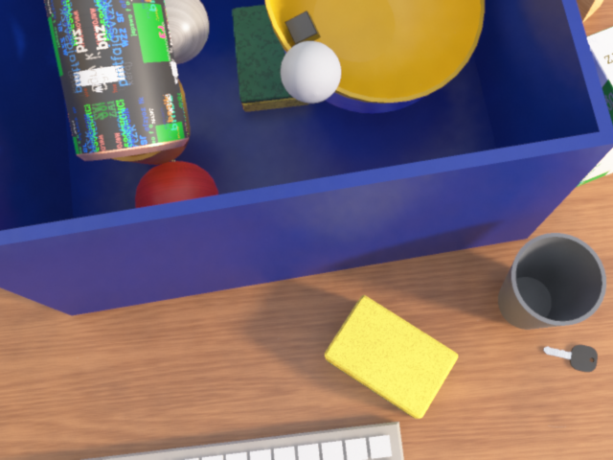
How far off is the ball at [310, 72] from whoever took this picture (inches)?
18.3 inches
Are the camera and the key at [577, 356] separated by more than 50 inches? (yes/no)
no
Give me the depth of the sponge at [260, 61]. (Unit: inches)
25.5 inches
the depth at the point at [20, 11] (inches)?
23.7 inches
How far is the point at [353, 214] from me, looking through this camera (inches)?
18.2 inches
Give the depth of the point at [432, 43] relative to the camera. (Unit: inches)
22.6 inches
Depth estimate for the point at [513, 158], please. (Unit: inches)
16.0 inches
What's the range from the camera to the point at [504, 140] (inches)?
24.0 inches
